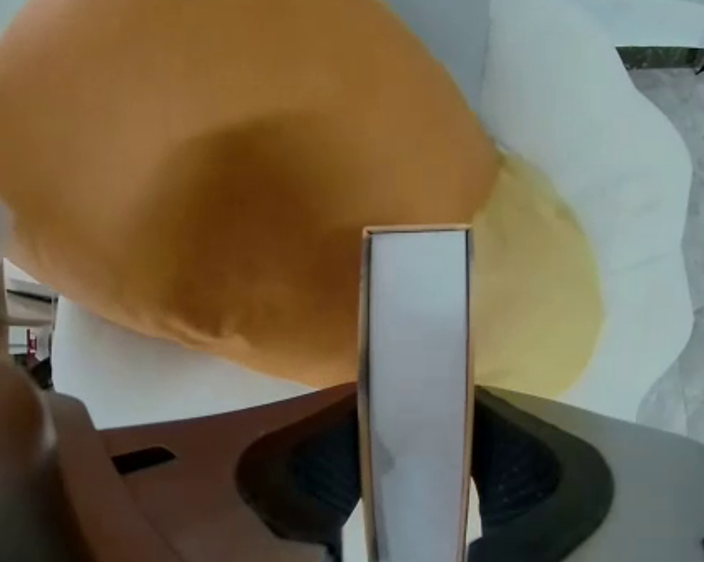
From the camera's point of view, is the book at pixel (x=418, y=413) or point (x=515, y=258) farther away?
Point (x=515, y=258)
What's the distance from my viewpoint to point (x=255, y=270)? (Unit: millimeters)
175 mm
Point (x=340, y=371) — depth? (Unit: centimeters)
23.8 cm
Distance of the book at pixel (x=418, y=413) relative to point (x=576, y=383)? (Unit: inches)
11.4 in
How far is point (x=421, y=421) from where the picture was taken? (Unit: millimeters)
78 mm
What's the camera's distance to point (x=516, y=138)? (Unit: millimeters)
250 mm
